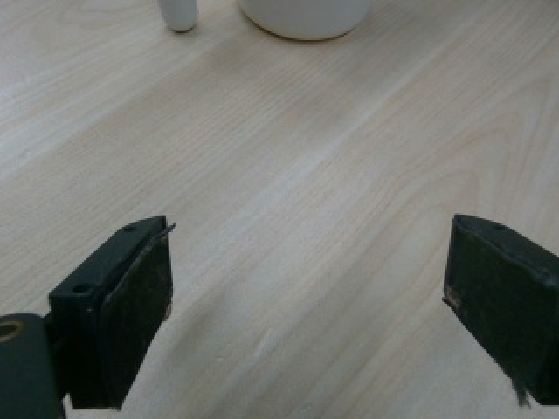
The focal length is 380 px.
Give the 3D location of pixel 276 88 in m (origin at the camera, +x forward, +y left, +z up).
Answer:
(0.173, 0.001, 0.056)

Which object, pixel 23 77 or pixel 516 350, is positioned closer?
pixel 516 350

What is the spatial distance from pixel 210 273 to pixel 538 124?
0.524 feet

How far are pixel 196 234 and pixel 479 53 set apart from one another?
17.1 centimetres

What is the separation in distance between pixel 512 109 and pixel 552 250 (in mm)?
72

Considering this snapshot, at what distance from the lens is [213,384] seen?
0.111 metres

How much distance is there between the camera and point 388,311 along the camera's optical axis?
125mm

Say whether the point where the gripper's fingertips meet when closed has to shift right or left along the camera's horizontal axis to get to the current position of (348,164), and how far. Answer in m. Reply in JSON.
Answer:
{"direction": "right", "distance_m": 0.018}

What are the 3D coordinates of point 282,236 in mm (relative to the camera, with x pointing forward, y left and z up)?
(136, -1, -10)

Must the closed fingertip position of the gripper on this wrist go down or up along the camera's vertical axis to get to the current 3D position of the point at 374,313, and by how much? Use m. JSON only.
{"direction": "down", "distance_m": 0.026}

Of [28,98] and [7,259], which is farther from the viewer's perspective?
[28,98]

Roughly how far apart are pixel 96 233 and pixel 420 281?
0.114 meters

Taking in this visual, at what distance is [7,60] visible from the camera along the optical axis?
0.173 meters

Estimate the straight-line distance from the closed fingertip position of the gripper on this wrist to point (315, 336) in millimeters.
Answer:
33

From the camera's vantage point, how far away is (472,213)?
14.6 centimetres

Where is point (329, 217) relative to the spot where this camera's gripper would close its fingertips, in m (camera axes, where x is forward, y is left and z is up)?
(0.028, -0.009, 0.005)

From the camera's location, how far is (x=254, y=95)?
0.559 ft

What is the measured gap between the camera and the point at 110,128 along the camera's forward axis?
15.6 centimetres

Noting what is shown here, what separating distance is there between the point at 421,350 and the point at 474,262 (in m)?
0.047

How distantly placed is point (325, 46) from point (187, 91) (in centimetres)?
7.4

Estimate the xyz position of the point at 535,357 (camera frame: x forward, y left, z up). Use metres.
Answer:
(0.067, -0.046, -0.026)

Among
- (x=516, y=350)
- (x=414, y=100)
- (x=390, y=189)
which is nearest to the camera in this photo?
(x=516, y=350)

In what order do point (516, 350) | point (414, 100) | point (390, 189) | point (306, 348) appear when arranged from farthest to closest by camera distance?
point (414, 100) > point (390, 189) > point (306, 348) > point (516, 350)

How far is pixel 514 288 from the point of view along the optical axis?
0.238 feet

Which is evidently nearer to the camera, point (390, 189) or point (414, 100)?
point (390, 189)

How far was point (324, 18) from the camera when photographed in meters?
0.181

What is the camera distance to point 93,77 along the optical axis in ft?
0.560
